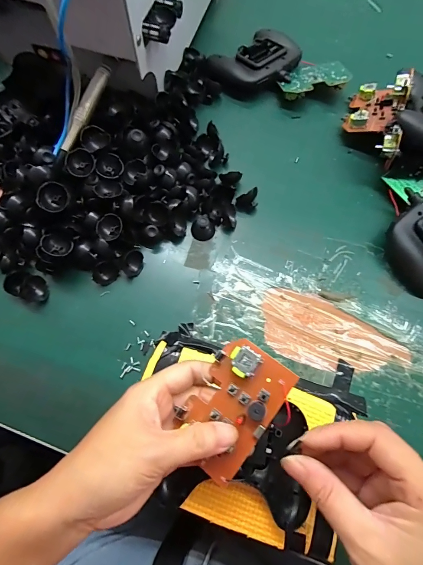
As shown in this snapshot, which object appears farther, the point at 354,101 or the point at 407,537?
the point at 354,101

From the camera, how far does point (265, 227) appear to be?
0.36m

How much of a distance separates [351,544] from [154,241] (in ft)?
0.95

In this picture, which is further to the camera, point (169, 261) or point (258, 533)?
point (169, 261)

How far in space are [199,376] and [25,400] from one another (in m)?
0.21

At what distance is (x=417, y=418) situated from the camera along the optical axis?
0.29 m

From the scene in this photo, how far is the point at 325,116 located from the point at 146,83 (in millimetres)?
231

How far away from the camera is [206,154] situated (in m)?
0.39

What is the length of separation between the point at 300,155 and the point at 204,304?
0.23 metres

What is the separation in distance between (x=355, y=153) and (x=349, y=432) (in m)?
0.34

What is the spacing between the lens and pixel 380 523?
6.65 inches

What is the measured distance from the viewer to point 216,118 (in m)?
0.41

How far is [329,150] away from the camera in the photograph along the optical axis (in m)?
0.39

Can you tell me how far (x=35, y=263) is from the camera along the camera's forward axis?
33.2cm

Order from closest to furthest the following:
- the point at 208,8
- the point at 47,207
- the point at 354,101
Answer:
the point at 47,207 < the point at 354,101 < the point at 208,8

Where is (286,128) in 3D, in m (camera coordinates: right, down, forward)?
(0.098, -0.201, 0.410)

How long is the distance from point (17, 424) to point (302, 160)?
1.420 ft

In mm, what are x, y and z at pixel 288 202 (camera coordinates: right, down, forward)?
(92, -95, 375)

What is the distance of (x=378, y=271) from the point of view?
1.129 feet

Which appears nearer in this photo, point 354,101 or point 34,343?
point 34,343

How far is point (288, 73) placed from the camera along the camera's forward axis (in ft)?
1.36

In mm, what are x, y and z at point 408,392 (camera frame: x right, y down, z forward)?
(189, 105, 303)

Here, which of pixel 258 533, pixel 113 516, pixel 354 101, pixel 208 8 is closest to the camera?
pixel 113 516
